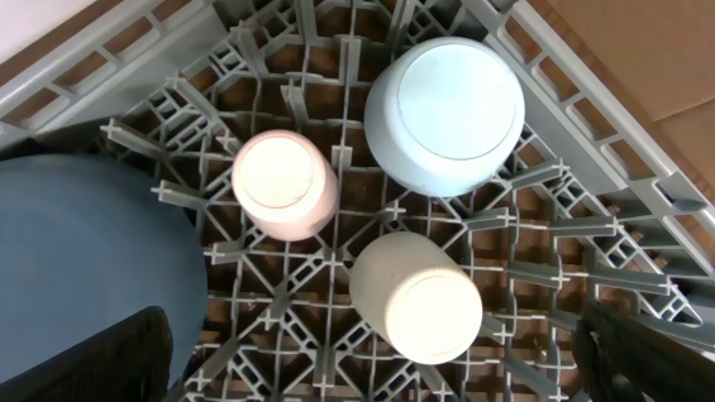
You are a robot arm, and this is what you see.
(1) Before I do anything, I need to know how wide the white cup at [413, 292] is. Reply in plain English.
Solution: To fit around the white cup at [413, 292], the fingers should spread 5.8 centimeters.
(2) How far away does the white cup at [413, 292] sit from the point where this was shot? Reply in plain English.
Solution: Along the camera's viewing axis, the white cup at [413, 292] is 22.7 centimeters out.
